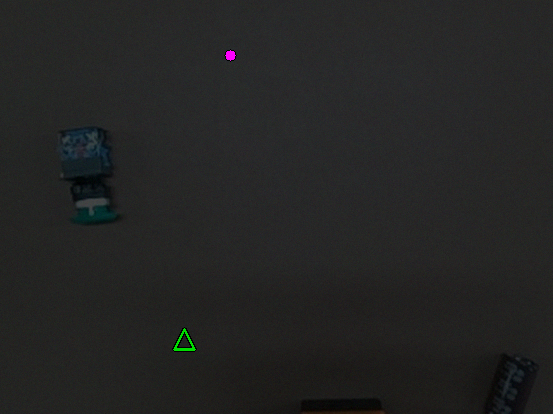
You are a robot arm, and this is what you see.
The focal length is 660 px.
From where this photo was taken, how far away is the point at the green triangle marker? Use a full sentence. The photo places the point at the green triangle marker at a depth of 59.3 centimeters.
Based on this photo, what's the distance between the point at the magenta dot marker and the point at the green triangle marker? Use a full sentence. The actual distance between the point at the magenta dot marker and the point at the green triangle marker is close to 25.2 centimeters.
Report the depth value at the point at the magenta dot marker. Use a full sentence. The distance between the lens and the point at the magenta dot marker is 57.4 centimeters.
